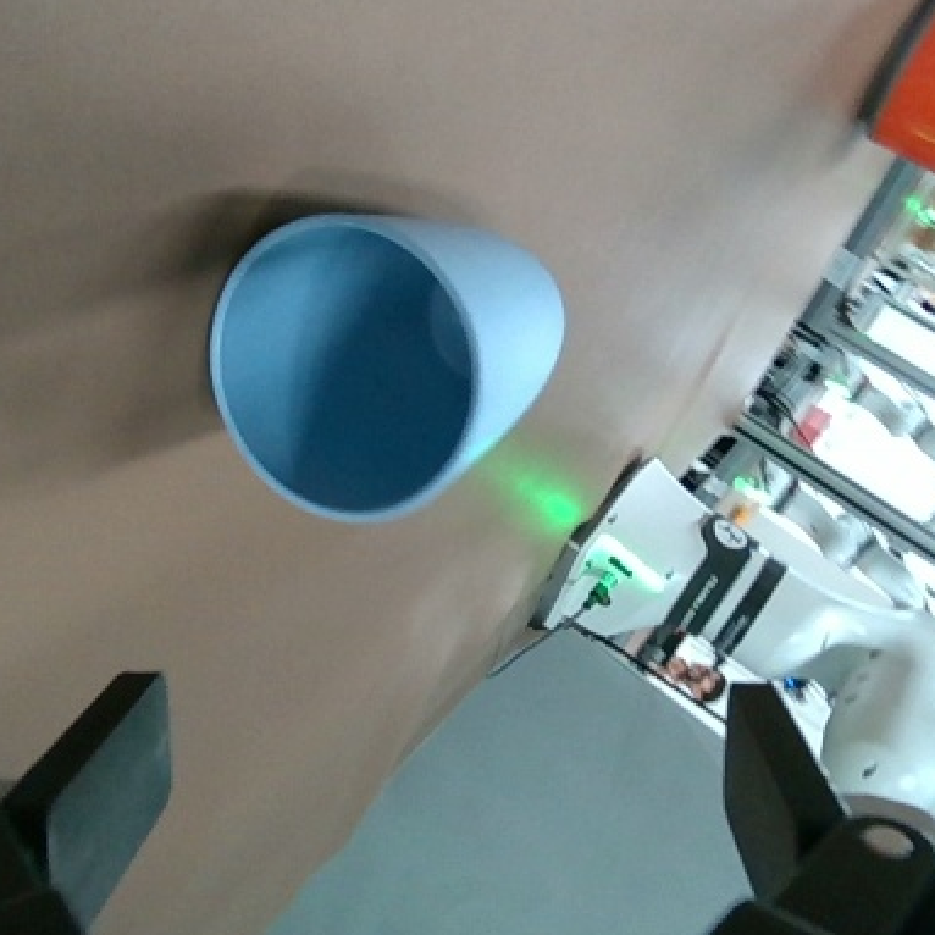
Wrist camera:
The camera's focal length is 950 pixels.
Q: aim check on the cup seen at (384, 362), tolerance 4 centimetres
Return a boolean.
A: false
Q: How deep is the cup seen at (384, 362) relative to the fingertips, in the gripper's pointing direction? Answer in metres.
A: 0.144 metres
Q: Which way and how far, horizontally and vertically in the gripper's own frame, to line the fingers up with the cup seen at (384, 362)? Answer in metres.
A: 0.029 metres left, 0.054 metres up
